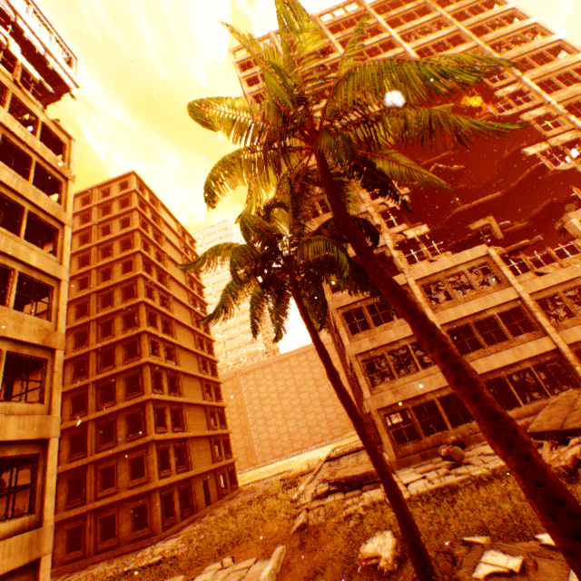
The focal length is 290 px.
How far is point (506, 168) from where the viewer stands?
26.3 m

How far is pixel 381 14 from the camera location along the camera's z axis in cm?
3142

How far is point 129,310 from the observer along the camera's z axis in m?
27.5

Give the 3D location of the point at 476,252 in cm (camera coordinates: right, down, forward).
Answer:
(1120, -227, 1753)

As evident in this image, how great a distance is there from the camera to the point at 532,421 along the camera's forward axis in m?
10.6

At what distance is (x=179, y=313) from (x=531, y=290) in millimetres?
32153

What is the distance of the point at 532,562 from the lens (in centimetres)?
431

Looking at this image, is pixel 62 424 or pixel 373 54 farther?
pixel 373 54

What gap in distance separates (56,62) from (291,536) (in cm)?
2774

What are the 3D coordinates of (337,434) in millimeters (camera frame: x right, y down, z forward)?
(8867, 27289, 55094)

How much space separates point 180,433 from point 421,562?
981 inches

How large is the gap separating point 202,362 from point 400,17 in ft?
144

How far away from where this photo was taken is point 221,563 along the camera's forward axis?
1171 centimetres

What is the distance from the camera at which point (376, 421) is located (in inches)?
590

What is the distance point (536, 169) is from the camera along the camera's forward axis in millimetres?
21984

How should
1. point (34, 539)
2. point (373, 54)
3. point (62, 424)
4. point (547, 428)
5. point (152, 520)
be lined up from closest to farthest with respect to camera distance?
point (34, 539)
point (547, 428)
point (152, 520)
point (62, 424)
point (373, 54)

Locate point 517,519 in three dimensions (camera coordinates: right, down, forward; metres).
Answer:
(5.06, 5.10, 6.46)

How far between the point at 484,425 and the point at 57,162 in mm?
18996

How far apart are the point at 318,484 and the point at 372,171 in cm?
1714

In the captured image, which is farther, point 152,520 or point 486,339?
point 486,339

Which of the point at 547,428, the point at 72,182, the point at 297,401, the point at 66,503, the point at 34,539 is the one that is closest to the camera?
the point at 34,539

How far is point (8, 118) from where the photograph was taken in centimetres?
1212

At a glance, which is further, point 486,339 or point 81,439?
point 81,439
